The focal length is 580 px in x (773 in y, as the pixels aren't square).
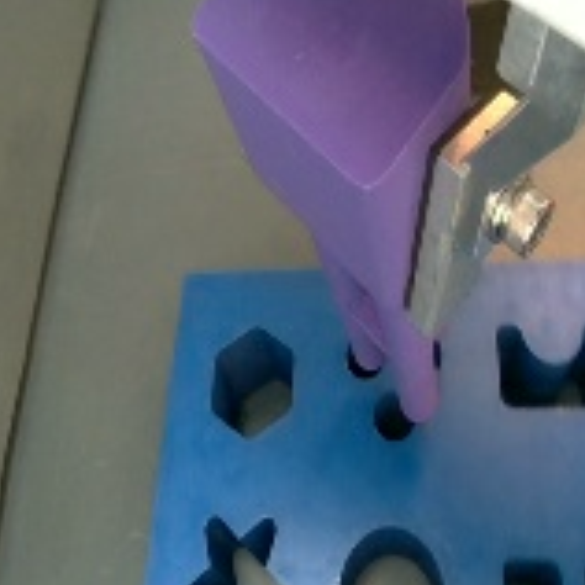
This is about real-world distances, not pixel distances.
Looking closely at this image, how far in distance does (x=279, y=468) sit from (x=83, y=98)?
0.956 feet

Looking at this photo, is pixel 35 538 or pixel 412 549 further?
pixel 35 538

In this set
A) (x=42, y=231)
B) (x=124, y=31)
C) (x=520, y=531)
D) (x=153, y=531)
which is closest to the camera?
(x=520, y=531)

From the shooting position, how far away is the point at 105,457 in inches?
13.02

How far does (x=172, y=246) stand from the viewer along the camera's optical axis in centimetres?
37.9

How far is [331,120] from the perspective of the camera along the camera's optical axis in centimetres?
11.9

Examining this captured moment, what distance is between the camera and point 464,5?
0.119 m

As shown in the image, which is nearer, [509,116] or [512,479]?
[509,116]

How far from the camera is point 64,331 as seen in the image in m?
0.367

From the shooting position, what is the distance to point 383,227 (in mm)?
121

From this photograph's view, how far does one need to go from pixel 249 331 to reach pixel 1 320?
167 millimetres

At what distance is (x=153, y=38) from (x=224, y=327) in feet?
0.788

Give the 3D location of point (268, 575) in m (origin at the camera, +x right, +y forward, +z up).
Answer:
(-0.012, 0.290, -0.108)

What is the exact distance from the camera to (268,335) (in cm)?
28.8

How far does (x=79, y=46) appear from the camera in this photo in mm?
448

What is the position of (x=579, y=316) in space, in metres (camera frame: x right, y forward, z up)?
(0.134, 0.264, -0.008)

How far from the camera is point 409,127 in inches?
4.47

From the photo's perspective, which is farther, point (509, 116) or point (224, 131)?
point (224, 131)

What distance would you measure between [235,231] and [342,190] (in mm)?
262

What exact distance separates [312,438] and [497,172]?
16.7 cm

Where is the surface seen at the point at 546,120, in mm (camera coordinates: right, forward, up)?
(47, 106, 24)

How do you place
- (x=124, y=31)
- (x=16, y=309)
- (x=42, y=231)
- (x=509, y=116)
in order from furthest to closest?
1. (x=124, y=31)
2. (x=42, y=231)
3. (x=16, y=309)
4. (x=509, y=116)

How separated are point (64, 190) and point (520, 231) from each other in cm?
36.5
